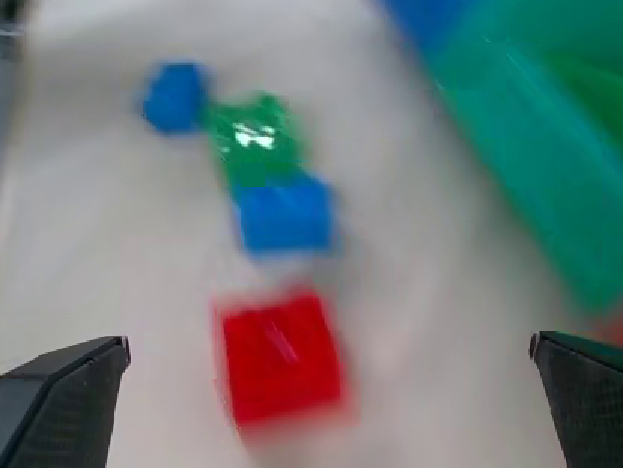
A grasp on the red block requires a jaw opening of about three centimetres.
